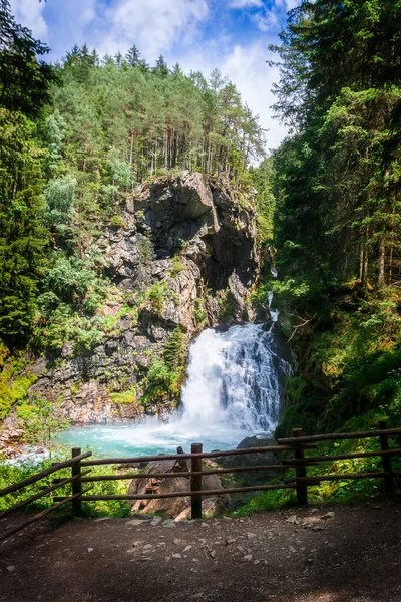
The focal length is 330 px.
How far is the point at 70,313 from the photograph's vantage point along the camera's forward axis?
24281 mm

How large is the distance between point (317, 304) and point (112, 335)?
1634 centimetres

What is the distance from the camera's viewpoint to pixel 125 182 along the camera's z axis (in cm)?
3069

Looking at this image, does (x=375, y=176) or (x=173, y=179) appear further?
(x=173, y=179)

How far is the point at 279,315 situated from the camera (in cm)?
2770

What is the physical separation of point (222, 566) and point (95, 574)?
1544 millimetres

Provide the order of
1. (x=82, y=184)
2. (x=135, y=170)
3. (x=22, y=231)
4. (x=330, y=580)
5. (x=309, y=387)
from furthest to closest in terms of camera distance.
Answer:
(x=135, y=170), (x=82, y=184), (x=22, y=231), (x=309, y=387), (x=330, y=580)

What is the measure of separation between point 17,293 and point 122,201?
13.4 m

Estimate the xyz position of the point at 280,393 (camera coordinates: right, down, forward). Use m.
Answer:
(5.55, 6.46, 23.31)

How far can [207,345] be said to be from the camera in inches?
1118

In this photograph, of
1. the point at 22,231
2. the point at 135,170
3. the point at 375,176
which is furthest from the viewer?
the point at 135,170

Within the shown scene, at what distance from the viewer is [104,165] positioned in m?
32.0

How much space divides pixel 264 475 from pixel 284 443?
962cm

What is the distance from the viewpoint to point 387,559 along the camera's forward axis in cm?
370

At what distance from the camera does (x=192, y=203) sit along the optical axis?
30500 mm

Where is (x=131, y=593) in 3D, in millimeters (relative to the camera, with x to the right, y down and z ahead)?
(-752, 3201, 3666)

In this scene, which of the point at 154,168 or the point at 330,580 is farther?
the point at 154,168

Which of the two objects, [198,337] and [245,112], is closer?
[198,337]

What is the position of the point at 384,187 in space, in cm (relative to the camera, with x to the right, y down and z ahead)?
(542, -335, 986)

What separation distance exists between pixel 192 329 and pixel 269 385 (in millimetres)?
8667

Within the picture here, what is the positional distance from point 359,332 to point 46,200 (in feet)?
77.5

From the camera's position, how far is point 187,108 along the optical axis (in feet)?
116

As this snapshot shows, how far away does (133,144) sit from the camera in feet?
119
